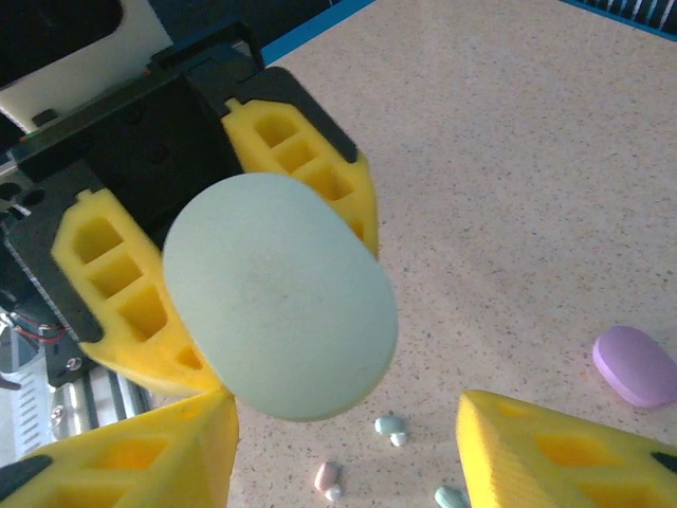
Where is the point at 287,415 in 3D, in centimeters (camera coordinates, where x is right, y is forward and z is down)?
(-1.0, 7.7, 2.9)

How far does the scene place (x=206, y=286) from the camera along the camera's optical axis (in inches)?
3.38

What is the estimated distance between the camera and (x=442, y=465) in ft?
1.024

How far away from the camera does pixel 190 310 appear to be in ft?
0.278

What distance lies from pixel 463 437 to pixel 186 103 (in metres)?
0.120

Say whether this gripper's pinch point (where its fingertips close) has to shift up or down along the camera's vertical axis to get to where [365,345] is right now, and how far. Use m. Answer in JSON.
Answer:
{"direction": "up", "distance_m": 0.018}

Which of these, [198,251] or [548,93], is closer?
[198,251]

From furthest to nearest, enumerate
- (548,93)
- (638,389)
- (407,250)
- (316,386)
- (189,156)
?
(548,93), (407,250), (638,389), (189,156), (316,386)

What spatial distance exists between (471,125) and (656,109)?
18.8cm

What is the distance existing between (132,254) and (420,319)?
31.1cm

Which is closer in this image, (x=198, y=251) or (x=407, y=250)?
(x=198, y=251)

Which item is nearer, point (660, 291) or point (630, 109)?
point (660, 291)

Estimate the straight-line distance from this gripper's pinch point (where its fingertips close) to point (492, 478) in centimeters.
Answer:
3.3

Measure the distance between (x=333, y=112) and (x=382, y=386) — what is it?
37.7cm

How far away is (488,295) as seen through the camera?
1.227 ft

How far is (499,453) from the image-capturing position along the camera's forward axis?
69mm

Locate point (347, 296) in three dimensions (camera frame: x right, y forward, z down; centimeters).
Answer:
(0.1, 8.3, 0.8)

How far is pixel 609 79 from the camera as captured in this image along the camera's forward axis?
18.60 inches

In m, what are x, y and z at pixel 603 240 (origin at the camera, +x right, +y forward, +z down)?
(0.240, 0.373, -0.016)

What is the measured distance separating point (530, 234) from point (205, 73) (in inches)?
13.97

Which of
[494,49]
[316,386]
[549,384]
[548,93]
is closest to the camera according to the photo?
[316,386]

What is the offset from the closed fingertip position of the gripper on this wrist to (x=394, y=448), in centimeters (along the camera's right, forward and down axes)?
(4.2, 23.4, 11.6)

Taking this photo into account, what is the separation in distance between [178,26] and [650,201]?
677mm

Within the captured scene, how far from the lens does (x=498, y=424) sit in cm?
7.2

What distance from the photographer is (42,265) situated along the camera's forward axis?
0.097 meters

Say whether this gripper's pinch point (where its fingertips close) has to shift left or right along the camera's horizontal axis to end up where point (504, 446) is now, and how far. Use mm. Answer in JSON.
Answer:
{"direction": "right", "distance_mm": 26}

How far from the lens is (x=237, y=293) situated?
8.4cm
